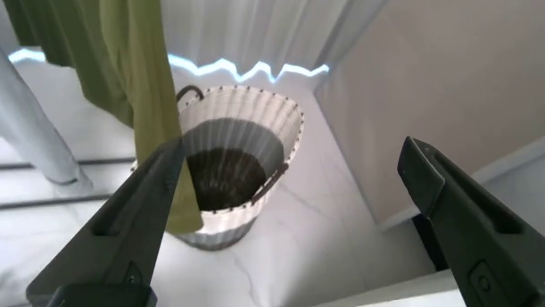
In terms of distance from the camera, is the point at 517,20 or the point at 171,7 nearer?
the point at 517,20

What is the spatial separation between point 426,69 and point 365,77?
0.308 metres

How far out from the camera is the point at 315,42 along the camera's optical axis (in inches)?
60.27

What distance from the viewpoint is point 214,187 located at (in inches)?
44.76

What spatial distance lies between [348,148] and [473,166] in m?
0.567

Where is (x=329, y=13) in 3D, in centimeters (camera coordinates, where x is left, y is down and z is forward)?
(-27.8, -67.7, 139.2)

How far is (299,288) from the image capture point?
1.050 metres

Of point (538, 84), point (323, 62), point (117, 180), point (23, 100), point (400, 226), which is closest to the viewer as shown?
point (23, 100)

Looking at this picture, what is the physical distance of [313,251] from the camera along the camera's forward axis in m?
1.134

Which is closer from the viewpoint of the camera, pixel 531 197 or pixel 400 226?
pixel 531 197

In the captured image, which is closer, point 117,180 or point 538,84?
point 538,84

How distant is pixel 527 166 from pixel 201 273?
105.3cm

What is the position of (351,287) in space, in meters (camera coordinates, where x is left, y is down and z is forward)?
(-0.307, 0.517, 1.106)

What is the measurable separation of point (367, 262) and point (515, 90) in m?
0.784

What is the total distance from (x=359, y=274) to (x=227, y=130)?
2.508ft

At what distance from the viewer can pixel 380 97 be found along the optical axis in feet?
4.019

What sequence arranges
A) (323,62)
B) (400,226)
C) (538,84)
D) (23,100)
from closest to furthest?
1. (23,100)
2. (538,84)
3. (400,226)
4. (323,62)

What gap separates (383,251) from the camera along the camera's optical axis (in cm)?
122.2

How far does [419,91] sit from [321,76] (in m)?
0.680

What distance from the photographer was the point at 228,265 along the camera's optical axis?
1016mm

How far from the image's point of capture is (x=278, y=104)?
903mm

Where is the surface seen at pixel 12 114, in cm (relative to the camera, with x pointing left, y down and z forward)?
(44.0, -6.6, 48.0)

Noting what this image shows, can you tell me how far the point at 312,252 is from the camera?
113.1 centimetres
